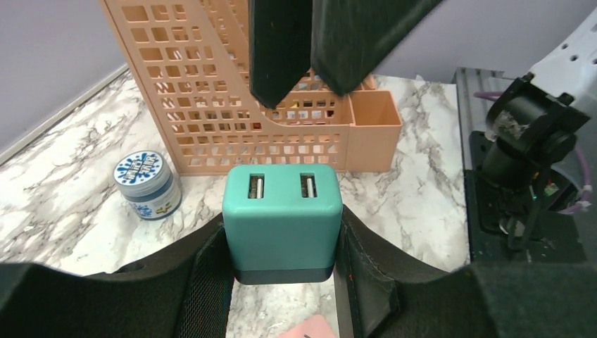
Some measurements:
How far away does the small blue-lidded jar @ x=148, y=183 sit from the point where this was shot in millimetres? Its depth is about 364 mm.
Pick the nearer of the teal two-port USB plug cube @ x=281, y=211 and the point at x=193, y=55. Looks like the teal two-port USB plug cube @ x=281, y=211.
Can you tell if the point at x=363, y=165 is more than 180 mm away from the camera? Yes.
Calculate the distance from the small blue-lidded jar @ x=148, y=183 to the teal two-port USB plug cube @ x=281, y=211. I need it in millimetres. Just about 322 mm.
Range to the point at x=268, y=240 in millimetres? 104 mm or so.
